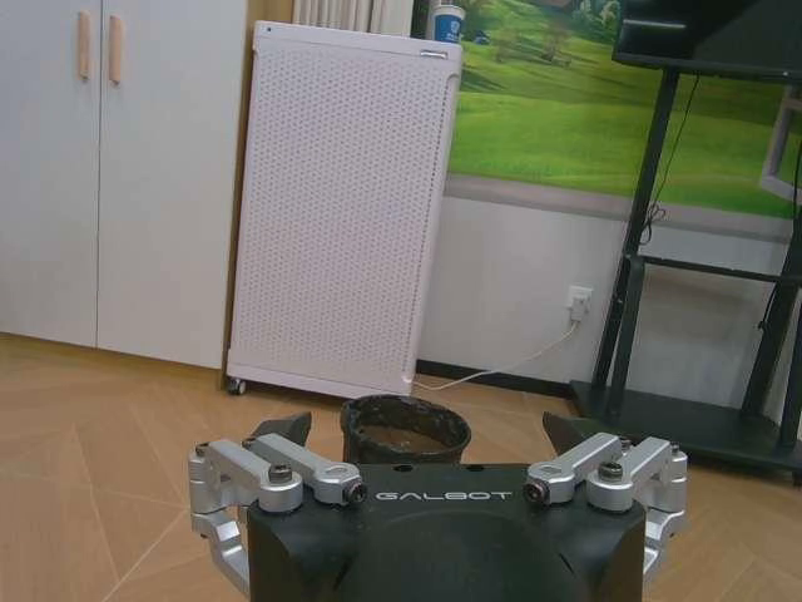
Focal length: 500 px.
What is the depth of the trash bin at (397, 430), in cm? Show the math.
Real size: about 23.5 cm
Opposite edges: (341, 430), (470, 430)
Size in pixels = 470 - 341 = 129 px
Distance = focal length * real size / size in pixels = 500 * 23.5 / 129 = 91.1 cm
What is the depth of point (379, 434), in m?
0.990
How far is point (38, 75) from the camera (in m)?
1.375
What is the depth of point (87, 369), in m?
1.530
